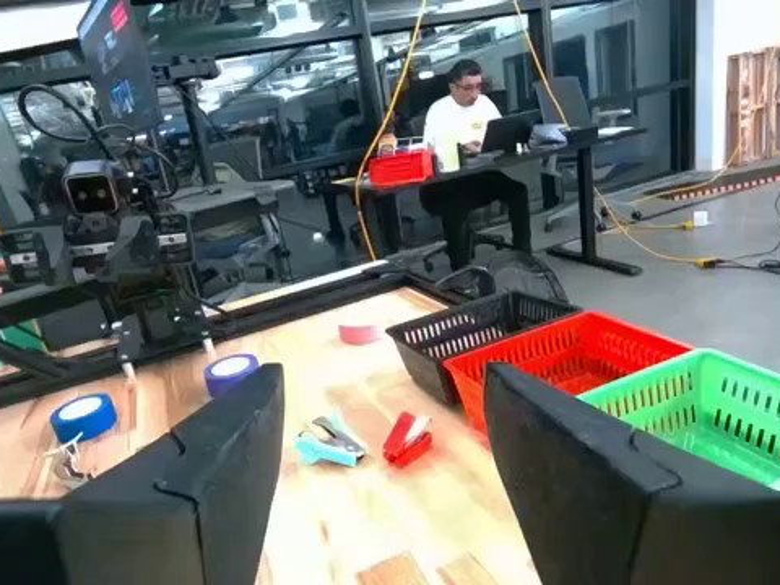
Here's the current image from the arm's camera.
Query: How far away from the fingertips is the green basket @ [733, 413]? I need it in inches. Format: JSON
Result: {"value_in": 13.9}
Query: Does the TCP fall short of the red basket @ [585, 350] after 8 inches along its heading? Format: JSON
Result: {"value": true}
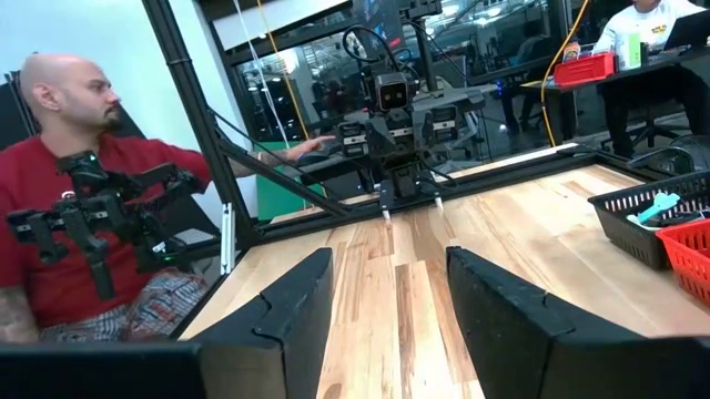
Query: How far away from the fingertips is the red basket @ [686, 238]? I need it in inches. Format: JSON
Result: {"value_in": 14.4}
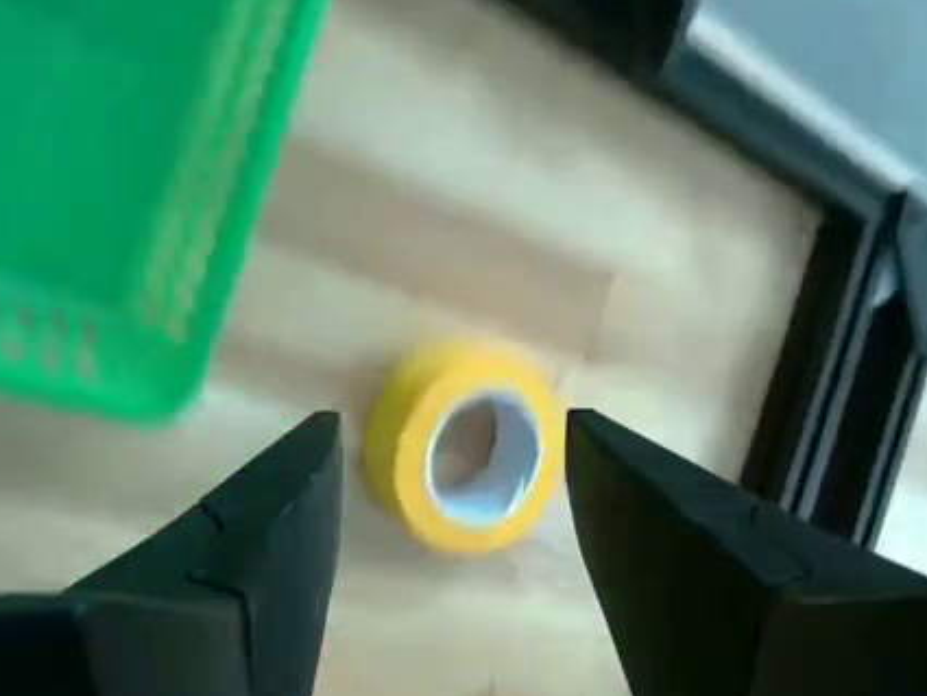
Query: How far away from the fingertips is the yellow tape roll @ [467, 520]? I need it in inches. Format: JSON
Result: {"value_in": 4.5}
